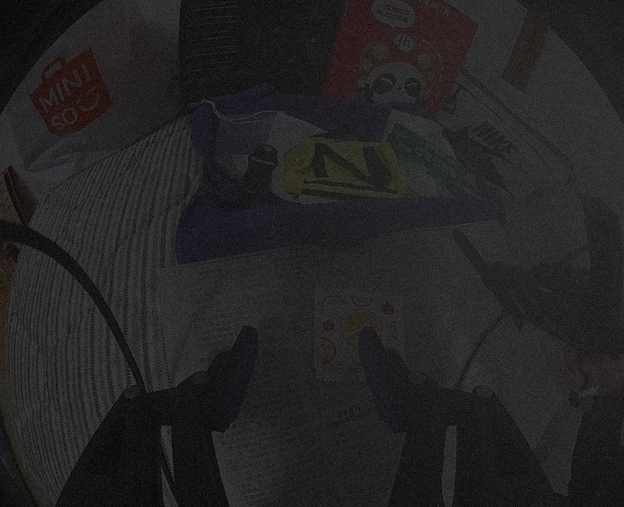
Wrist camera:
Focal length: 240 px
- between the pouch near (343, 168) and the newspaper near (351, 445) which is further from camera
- The pouch.
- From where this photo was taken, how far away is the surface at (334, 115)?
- About 10.8 inches.
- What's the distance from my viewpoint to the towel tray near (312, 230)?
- About 6.3 inches.
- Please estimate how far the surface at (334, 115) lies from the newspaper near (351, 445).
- About 13.9 inches.
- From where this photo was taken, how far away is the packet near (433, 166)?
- About 8.8 inches.
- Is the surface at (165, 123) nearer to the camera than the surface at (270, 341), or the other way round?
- The surface at (270, 341).
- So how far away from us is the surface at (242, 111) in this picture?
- About 8.8 inches.
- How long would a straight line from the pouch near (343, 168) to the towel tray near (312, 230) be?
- About 2.8 inches.
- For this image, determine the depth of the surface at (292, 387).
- About 5.0 inches.
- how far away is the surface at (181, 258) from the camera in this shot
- About 5.7 inches.
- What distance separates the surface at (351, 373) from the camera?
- About 5.3 inches.
